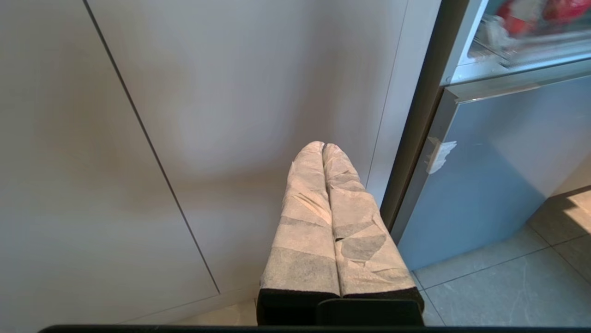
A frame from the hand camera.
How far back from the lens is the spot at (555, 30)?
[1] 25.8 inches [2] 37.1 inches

1

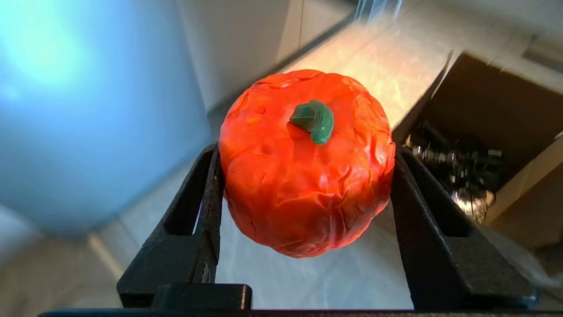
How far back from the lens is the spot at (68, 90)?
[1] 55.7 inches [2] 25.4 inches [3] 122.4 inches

2

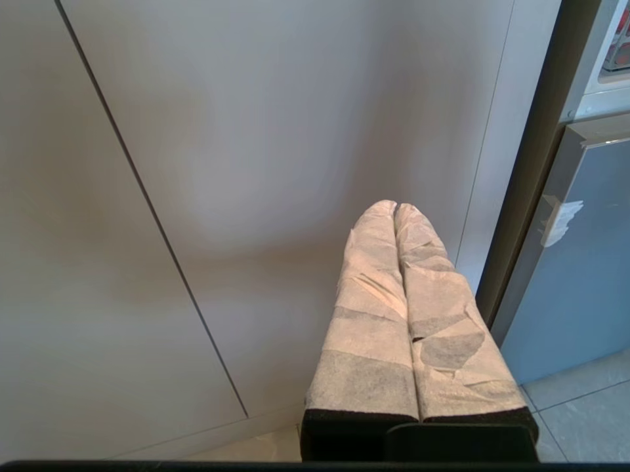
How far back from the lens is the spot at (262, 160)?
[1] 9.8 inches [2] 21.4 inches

2

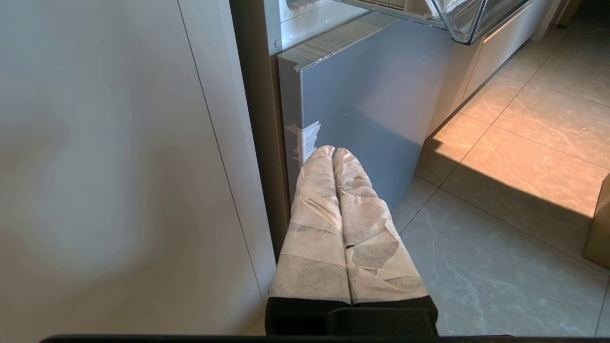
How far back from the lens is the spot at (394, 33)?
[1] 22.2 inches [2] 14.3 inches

1

